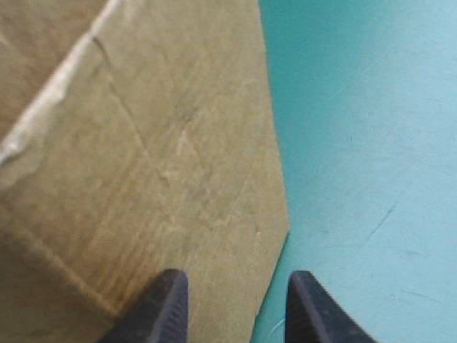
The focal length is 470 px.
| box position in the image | (x=119, y=165) |
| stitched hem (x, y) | stitched hem not visible |
